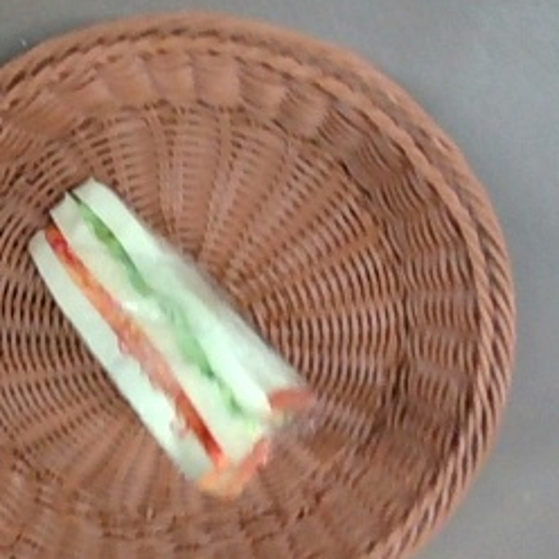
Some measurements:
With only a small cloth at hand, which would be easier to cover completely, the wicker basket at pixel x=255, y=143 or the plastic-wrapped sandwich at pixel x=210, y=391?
The plastic-wrapped sandwich.
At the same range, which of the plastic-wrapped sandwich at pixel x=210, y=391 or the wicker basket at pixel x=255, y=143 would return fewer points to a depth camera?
The plastic-wrapped sandwich.
